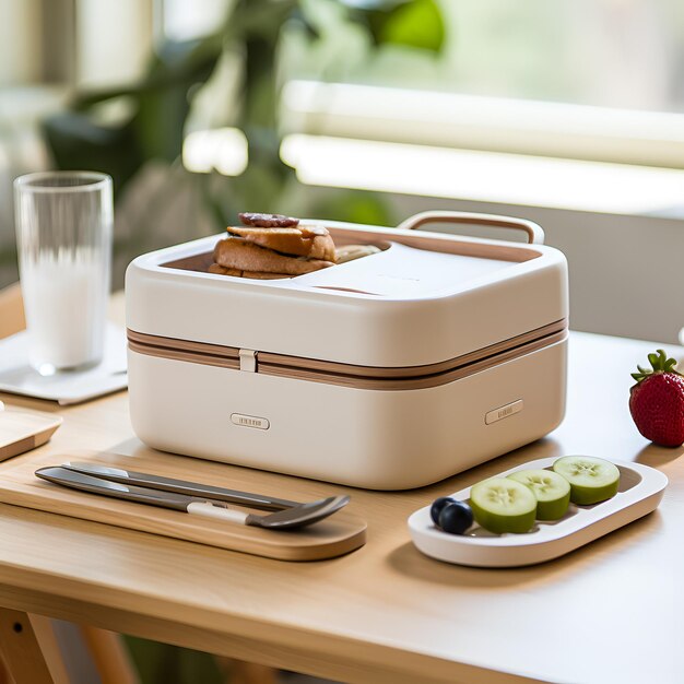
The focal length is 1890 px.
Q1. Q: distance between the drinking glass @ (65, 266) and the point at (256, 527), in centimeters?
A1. 33.5 cm.

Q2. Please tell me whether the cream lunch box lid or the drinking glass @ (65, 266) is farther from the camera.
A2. The drinking glass.

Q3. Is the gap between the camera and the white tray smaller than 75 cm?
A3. No.

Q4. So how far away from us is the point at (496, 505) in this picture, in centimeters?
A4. 96.6 cm.

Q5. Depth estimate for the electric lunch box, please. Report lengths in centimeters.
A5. 101.4 cm.

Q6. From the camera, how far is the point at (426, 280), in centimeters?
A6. 107.3 cm.

